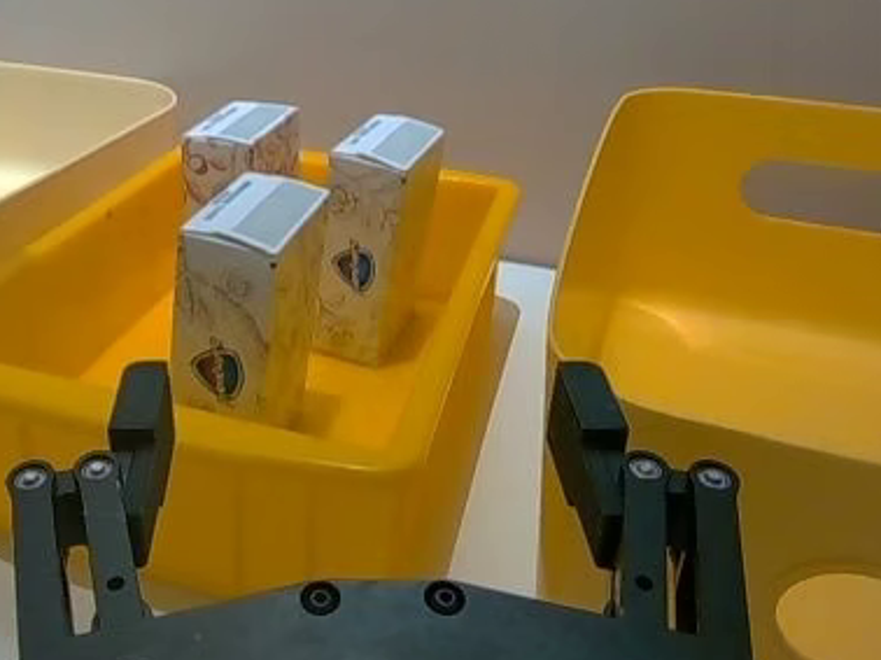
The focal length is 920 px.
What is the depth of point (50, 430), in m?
0.273
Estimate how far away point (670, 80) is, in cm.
47.0
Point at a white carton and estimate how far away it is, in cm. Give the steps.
Position in the image: (383, 166)
Edge pixels: (350, 358), (393, 117)
Apparent size = √((393 - 350)² + (358 - 117)²) = 245 px
Actual size ≈ 11.0 cm
Depth = focal length × actual size / apparent size = 920 × 11.0 / 245 = 41.3 cm
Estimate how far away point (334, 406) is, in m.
0.390
